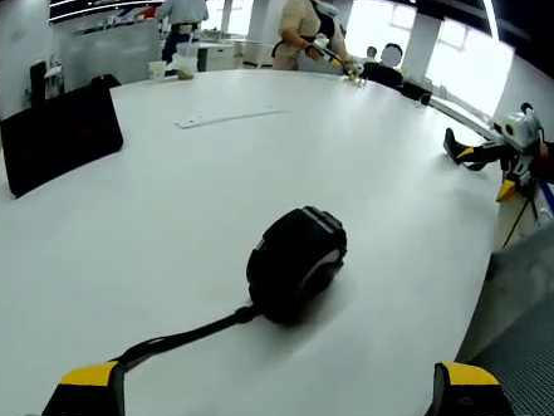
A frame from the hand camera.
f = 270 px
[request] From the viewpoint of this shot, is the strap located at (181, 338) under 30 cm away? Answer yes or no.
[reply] yes
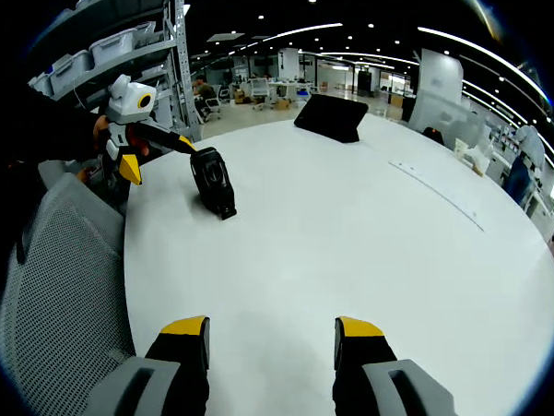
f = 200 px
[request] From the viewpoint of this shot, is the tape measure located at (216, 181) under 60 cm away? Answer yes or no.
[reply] yes
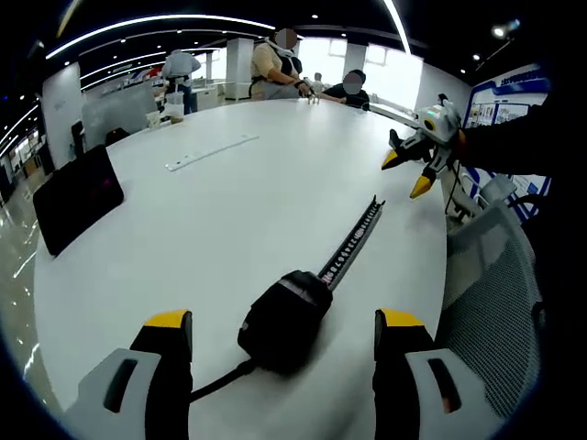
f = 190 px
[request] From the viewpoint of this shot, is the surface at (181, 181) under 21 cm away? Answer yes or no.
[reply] no
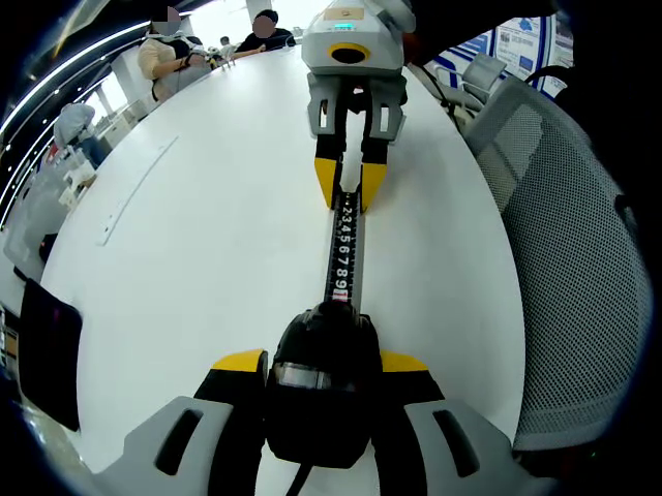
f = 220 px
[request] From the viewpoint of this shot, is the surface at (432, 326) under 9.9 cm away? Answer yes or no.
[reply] no
